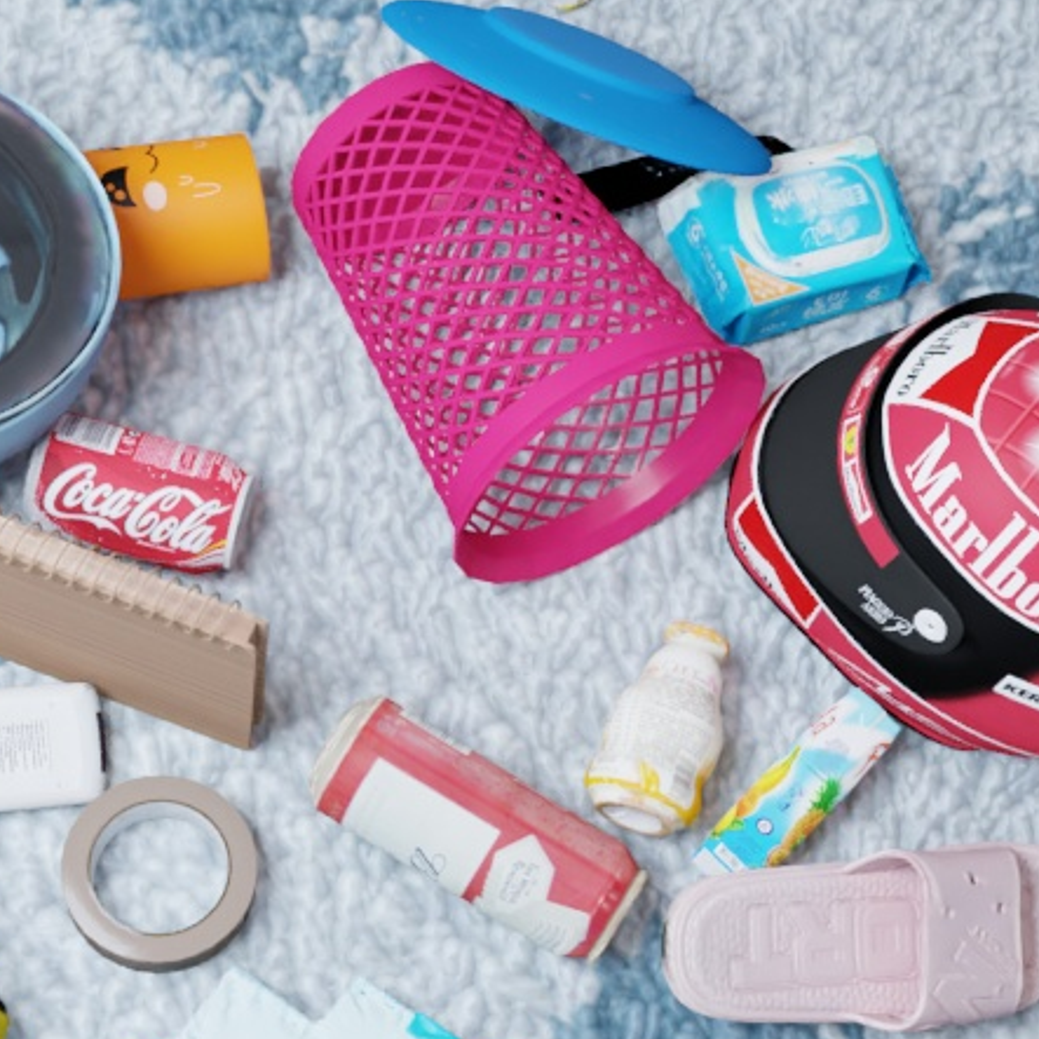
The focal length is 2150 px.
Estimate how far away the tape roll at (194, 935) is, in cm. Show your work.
Edges: (60, 874), (261, 874)
Physical size ≈ 9.9 cm
Apparent size = 261 - 60 = 201 px
Depth = focal length * physical size / apparent size = 2150 * 9.9 / 201 = 105.9 cm
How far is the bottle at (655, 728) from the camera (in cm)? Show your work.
Edges: (704, 625), (629, 830)
Physical size ≈ 11.4 cm
Apparent size = sqrt((704 - 629)^2 + (830 - 625)^2) = 218 px
Depth = focal length * physical size / apparent size = 2150 * 11.4 / 218 = 112.4 cm
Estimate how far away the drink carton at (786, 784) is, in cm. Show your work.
Edges: (877, 702), (711, 875)
Physical size ≈ 12.6 cm
Apparent size = sqrt((877 - 711)^2 + (875 - 702)^2) = 240 px
Depth = focal length * physical size / apparent size = 2150 * 12.6 / 240 = 112.9 cm
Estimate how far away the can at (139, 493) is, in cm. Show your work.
Edges: (30, 465), (244, 524)
Physical size ≈ 11.3 cm
Apparent size = sqrt((244 - 30)^2 + (524 - 465)^2) = 222 px
Depth = focal length * physical size / apparent size = 2150 * 11.3 / 222 = 109.4 cm
